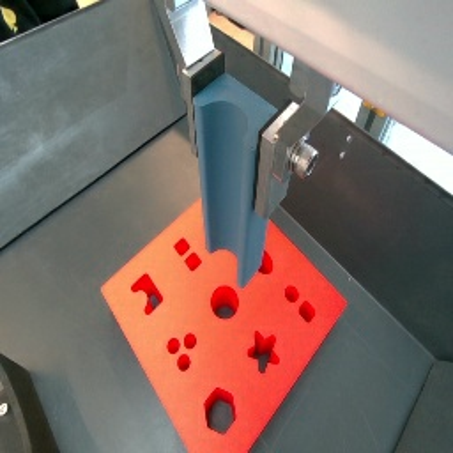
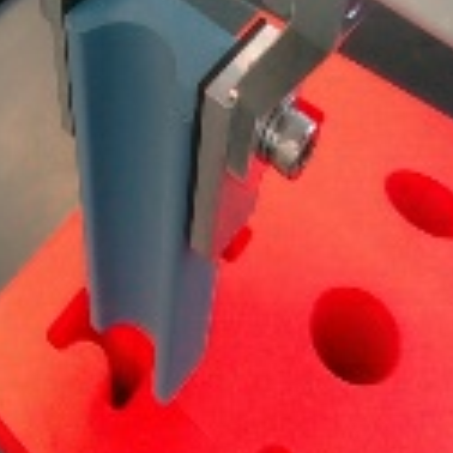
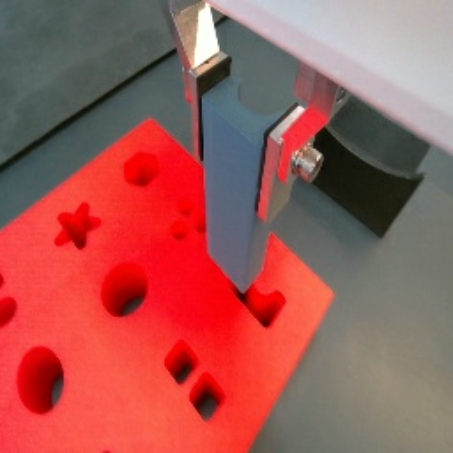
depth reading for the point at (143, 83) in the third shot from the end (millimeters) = 548
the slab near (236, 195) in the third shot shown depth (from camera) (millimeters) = 139
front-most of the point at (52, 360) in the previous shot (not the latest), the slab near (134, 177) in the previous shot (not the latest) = slab near (134, 177) in the previous shot (not the latest)
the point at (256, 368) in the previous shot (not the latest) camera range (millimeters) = 221
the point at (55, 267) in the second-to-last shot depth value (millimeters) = 233
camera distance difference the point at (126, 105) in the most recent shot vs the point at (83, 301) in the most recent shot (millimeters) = 179
